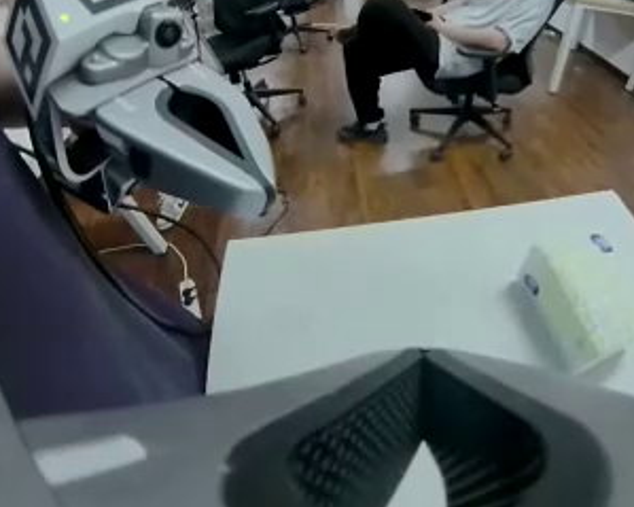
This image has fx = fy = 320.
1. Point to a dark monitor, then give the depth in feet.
Not in frame.
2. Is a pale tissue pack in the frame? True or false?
True.
